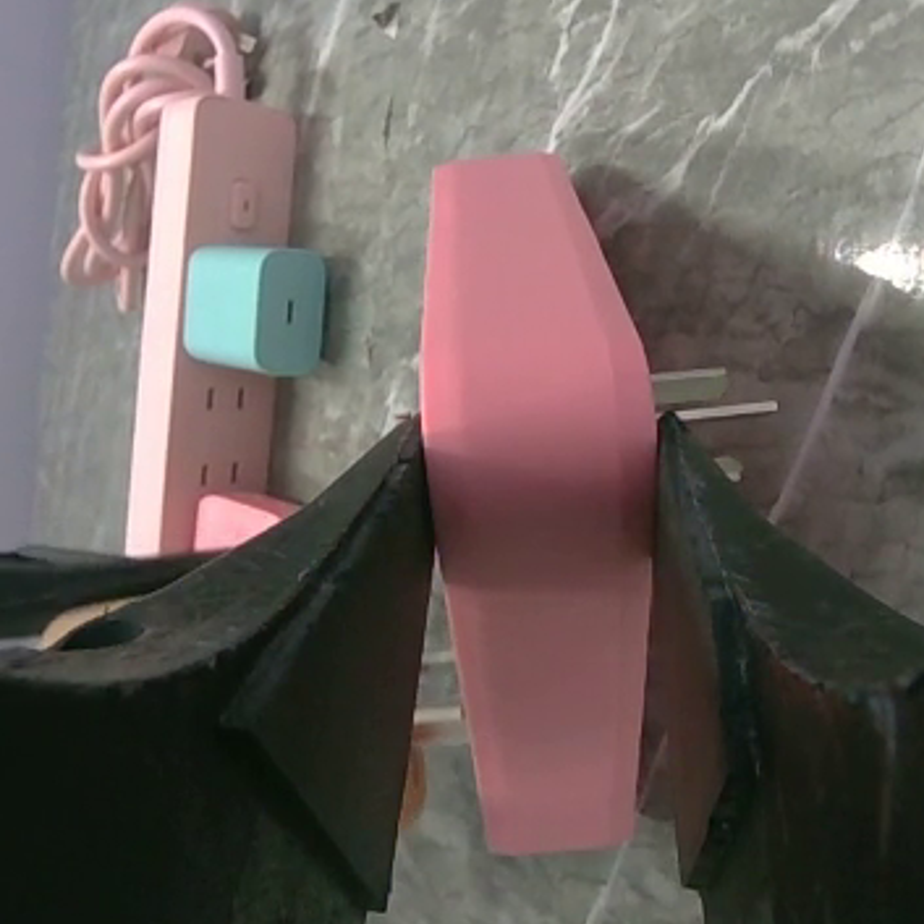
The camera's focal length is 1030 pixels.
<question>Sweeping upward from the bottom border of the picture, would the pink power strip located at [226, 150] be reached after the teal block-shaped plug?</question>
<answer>yes</answer>
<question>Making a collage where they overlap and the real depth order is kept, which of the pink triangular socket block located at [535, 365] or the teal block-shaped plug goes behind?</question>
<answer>the teal block-shaped plug</answer>
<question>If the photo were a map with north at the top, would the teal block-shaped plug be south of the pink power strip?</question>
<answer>yes</answer>
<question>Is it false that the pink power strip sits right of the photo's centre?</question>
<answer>yes</answer>
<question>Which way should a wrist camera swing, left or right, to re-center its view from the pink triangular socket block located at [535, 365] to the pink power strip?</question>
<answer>left</answer>
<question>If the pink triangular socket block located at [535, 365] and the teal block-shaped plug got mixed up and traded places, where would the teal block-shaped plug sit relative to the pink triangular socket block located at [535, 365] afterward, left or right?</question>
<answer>right</answer>
